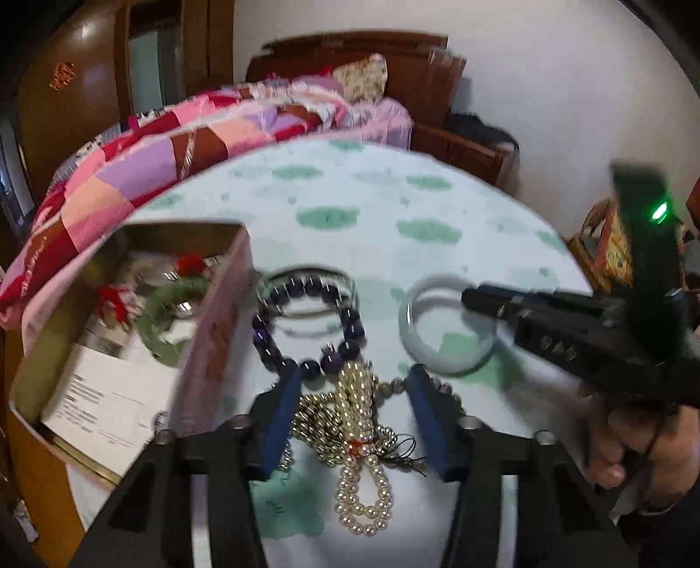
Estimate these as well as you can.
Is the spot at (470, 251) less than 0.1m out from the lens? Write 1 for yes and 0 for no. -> 0
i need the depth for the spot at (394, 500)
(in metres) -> 0.110
